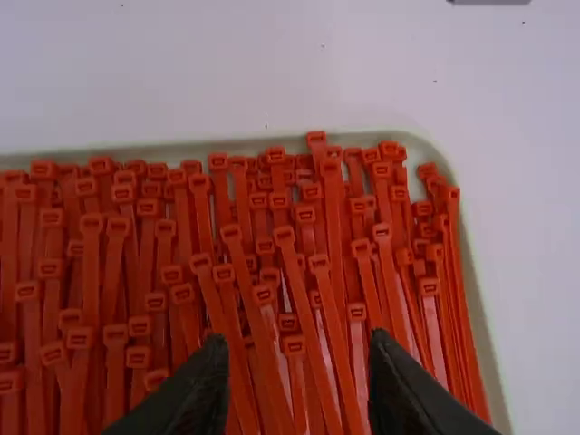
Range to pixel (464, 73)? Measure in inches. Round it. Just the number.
9

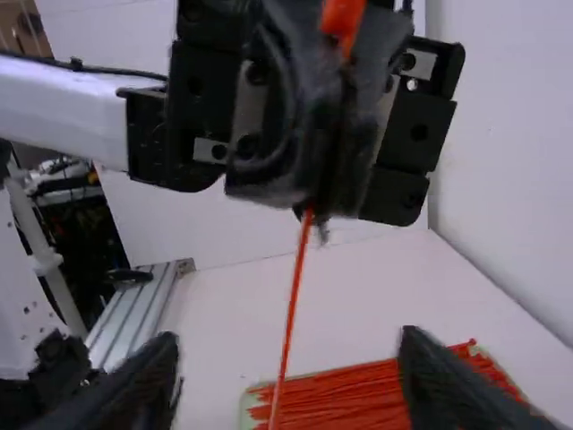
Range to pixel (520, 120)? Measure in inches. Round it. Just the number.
23

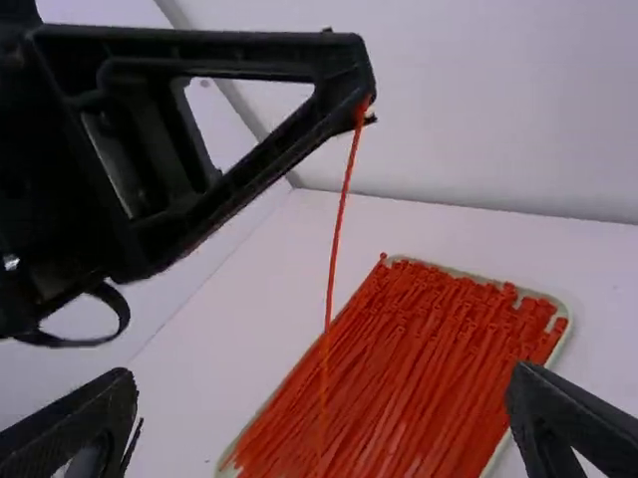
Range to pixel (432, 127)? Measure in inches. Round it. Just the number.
21

